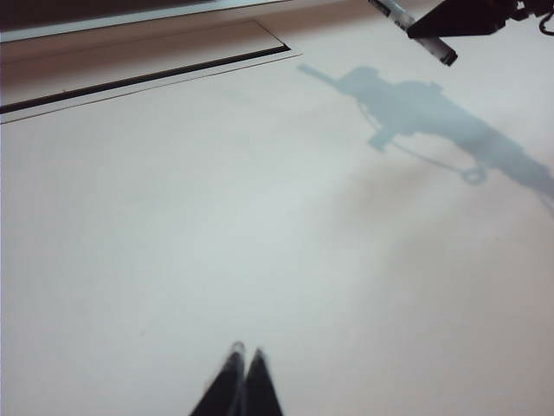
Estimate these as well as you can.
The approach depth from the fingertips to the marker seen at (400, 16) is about 381 mm.
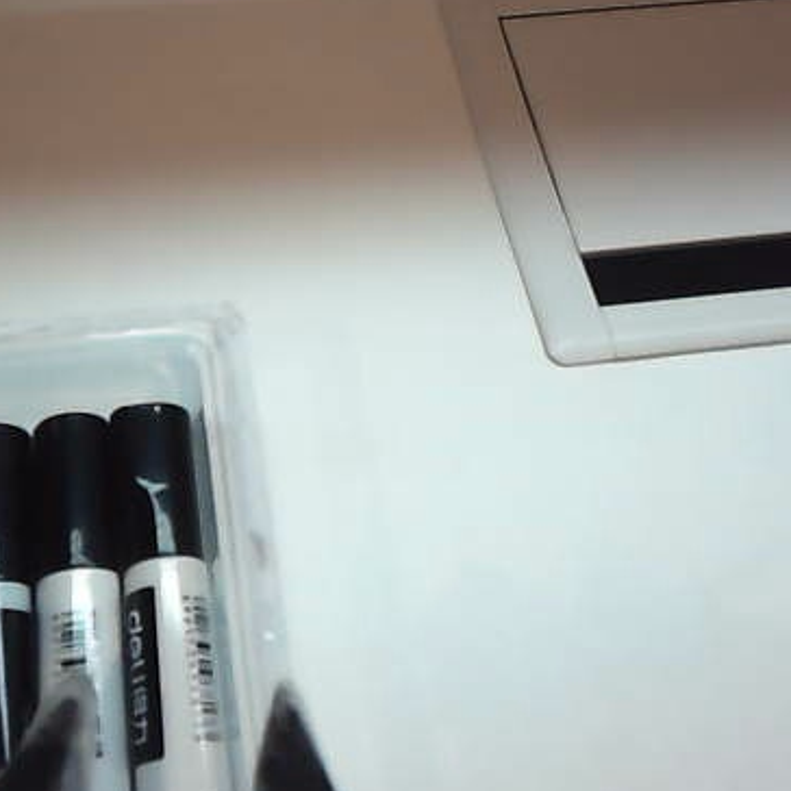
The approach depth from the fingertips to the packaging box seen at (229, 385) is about 108 mm.
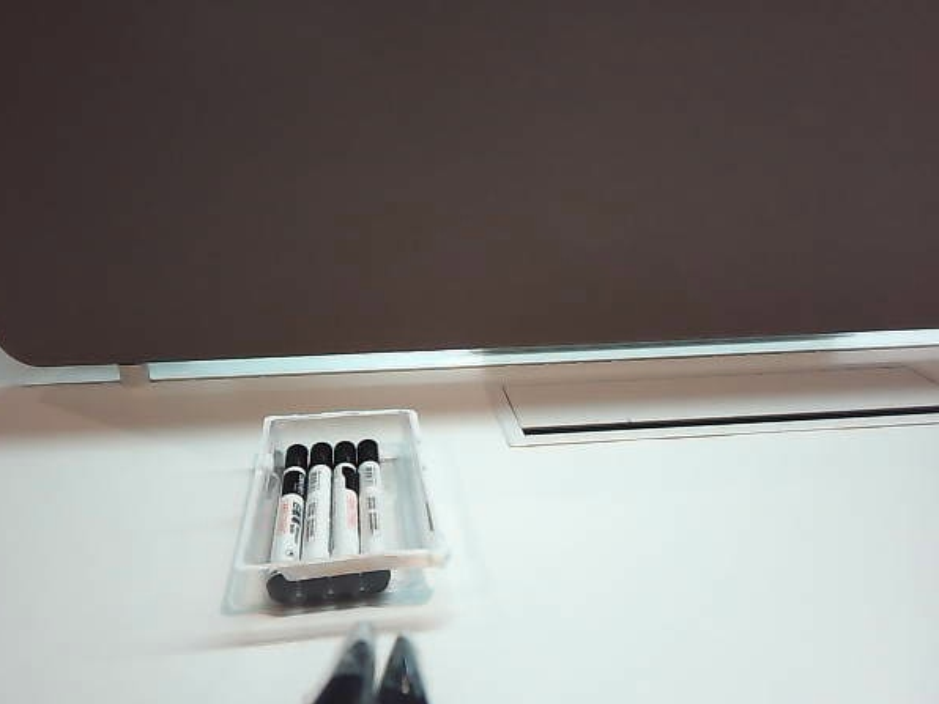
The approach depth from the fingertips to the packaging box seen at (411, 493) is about 282 mm.
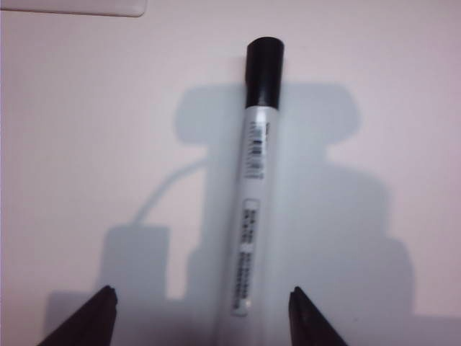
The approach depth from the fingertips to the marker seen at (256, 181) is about 50 mm.
